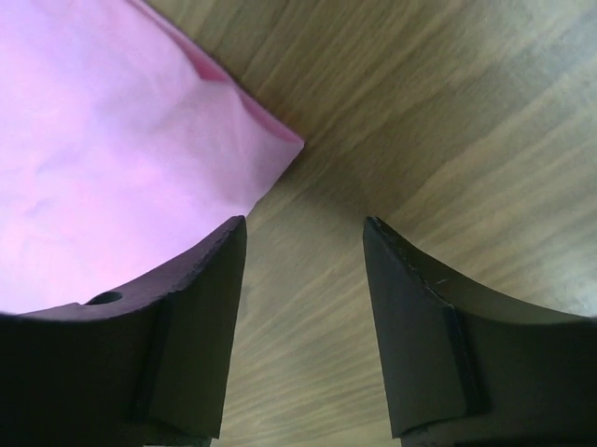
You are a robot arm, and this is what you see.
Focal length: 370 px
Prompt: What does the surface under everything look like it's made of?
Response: It looks like wood, or something with a wood-grain finish.

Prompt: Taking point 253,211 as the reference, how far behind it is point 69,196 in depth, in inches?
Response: Around 2.4 in, I think.

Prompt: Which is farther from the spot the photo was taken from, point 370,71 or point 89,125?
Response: The farther one is point 89,125.

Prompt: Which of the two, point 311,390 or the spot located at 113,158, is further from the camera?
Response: Probably point 311,390.

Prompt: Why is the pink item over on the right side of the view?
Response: It's actually on the left side.

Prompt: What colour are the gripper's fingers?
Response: Black or very dark grey.

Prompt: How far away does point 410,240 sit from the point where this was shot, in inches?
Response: Looks like 5.6 in.

